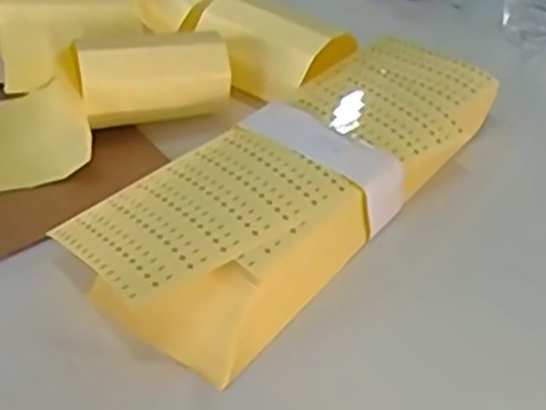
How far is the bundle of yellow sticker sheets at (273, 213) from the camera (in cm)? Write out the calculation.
Endpoints: (120, 330), (410, 43)
True size ~ 29.7 cm
Size in pixels = sqrt((410 - 120)**2 + (330 - 43)**2) = 408 px
Focal length ~ 800 px
Distance from the camera = focal length * true size / size in pixels = 800 * 29.7 / 408 = 58.2 cm
